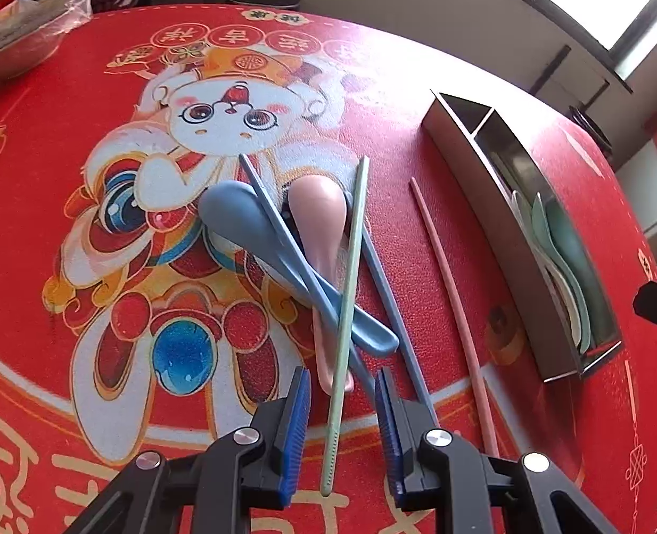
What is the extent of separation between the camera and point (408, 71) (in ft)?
1.188

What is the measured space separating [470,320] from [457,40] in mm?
1275

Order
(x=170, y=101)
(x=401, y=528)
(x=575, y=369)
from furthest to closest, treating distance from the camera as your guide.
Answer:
(x=170, y=101)
(x=575, y=369)
(x=401, y=528)

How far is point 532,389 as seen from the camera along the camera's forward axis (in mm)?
190

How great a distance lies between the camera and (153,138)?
21.0 centimetres

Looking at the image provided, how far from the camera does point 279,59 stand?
30.1 centimetres

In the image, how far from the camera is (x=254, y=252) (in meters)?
0.172

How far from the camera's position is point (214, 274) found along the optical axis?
0.572 ft

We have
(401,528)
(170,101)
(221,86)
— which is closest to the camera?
(401,528)

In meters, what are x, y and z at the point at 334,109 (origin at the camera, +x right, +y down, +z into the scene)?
(0.004, -0.144, 0.274)

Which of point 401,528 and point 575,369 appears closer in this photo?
point 401,528

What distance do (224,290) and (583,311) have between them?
27.4 centimetres

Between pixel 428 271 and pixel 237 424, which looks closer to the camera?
pixel 237 424

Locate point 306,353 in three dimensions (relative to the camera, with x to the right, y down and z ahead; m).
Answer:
(-0.011, 0.045, 0.167)

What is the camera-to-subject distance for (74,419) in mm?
116

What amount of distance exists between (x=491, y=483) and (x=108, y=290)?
0.627 ft

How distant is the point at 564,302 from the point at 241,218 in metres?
0.258

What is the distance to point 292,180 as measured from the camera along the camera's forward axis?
0.220m

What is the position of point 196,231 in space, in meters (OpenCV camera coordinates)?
(-0.078, -0.022, 0.184)

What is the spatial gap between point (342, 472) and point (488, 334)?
0.437 ft

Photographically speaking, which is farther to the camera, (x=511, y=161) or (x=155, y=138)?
(x=511, y=161)

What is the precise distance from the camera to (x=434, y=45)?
1.018 metres

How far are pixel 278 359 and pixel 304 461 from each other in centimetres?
5.4
